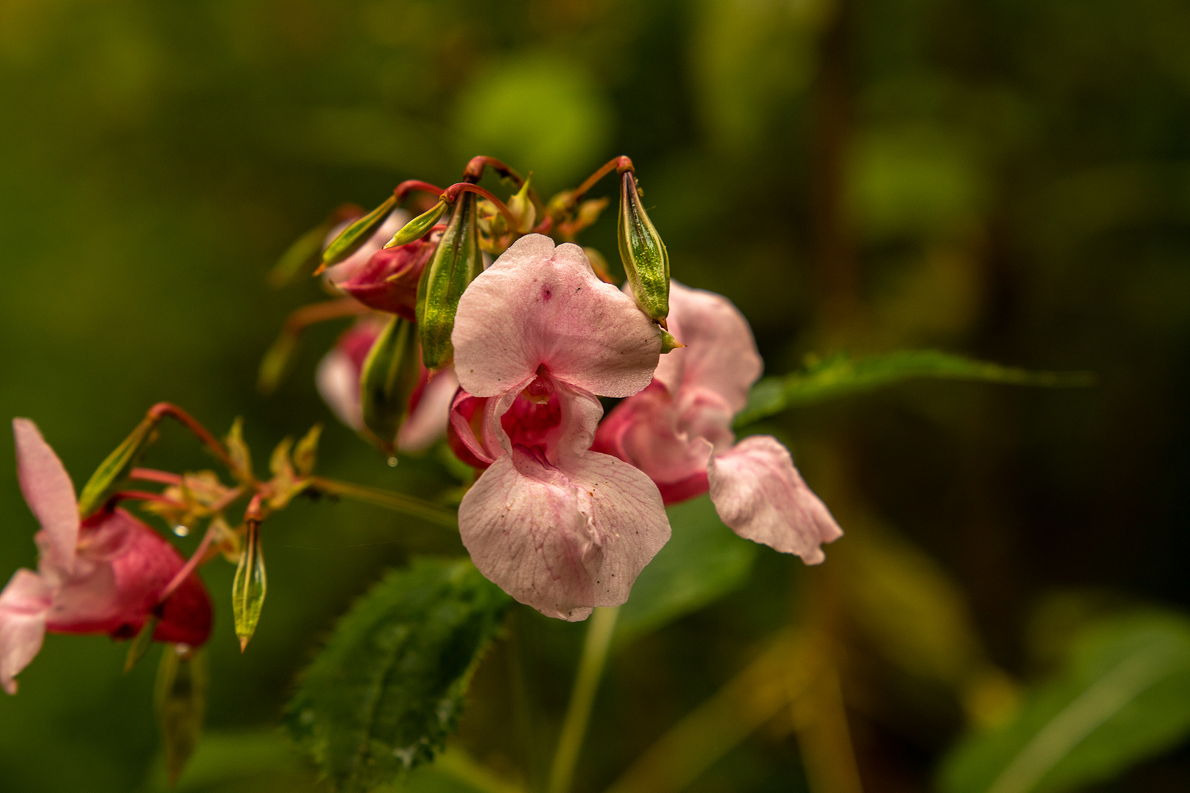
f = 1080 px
the green seed pod at (449,280) measured width: 0.4 centimeters.
longest extent of the green seed pod at (449,280): 1.8 centimeters.
the pink flower petal at (562,530) real width: 2.0 centimeters.
the green seed pod at (449,280) vs the serrated green leaf at (882,374) nearer: The green seed pod.
